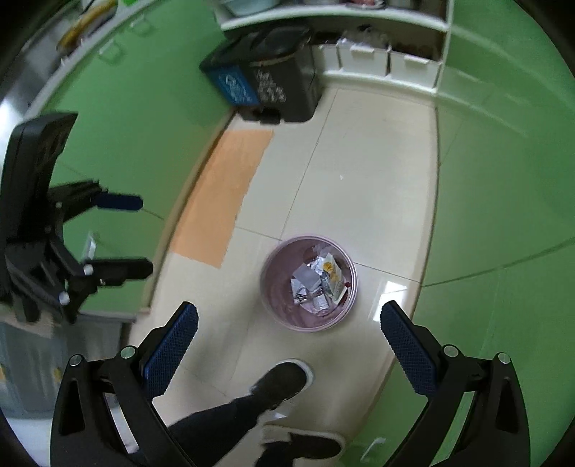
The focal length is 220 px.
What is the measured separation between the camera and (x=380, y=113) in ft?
2.39

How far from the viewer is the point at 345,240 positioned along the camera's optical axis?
0.65m

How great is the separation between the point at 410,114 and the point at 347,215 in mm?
543

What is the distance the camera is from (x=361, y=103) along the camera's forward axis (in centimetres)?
76.2

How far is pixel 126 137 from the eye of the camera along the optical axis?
51.9cm

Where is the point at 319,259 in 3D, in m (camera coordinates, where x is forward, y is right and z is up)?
(0.602, 0.082, -0.042)

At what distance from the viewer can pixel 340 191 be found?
2.276ft

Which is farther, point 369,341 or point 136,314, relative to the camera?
point 136,314

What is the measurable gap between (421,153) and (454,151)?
0.28 m

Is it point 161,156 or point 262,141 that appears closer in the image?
point 161,156

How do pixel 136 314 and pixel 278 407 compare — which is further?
pixel 136 314

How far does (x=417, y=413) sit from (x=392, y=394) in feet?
0.59

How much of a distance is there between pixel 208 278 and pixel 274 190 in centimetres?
38.8

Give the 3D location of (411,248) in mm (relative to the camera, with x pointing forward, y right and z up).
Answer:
(593, 365, -13)

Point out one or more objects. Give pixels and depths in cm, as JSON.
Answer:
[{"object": "orange mat", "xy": [222, 194], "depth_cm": 81.5}, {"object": "trash", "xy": [318, 283], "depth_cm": 59.7}, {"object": "blue label", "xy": [237, 86], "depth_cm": 69.2}]

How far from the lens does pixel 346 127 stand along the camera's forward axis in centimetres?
74.9

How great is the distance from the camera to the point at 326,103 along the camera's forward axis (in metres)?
0.81

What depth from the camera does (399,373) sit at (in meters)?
0.41
